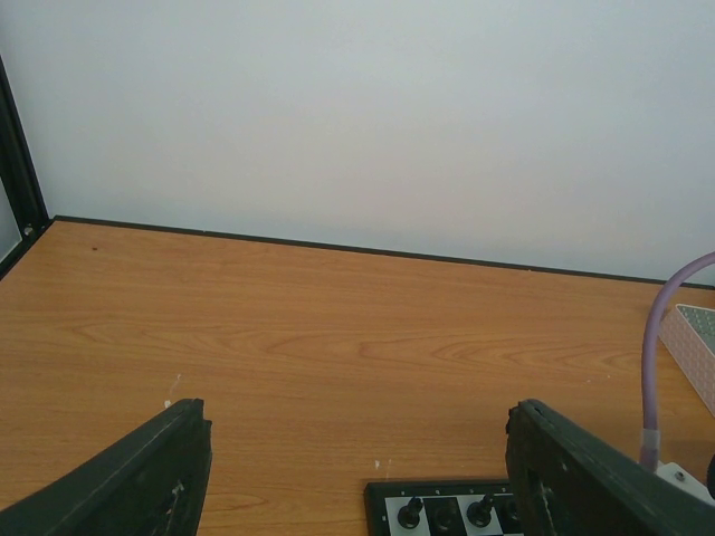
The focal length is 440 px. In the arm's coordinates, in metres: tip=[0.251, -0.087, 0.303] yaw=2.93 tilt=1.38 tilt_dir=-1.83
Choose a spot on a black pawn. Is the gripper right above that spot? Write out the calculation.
Black pawn: pixel (408, 516)
Where the gripper would land: below the image
Error right in the image ~ 0.094 m
Error up in the image ~ 0.112 m
Image right, in the arm's axes = (cos(yaw), sin(yaw)) = (cos(2.93), sin(2.93)) = (-0.978, 0.210)
Image up, in the arm's axes = (-sin(yaw), cos(yaw)) = (-0.210, -0.978)
Move = error right * image right + error up * image up = 0.094 * (-0.978, 0.210) + 0.112 * (-0.210, -0.978) = (-0.115, -0.090) m
Goal = tip + move = (0.251, -0.087) + (-0.115, -0.090) = (0.136, -0.177) m
Length of the move = sqrt((-0.115)**2 + (-0.090)**2) = 0.146 m
Lined up (within 0.02 m)? 0.146 >= 0.02, so no
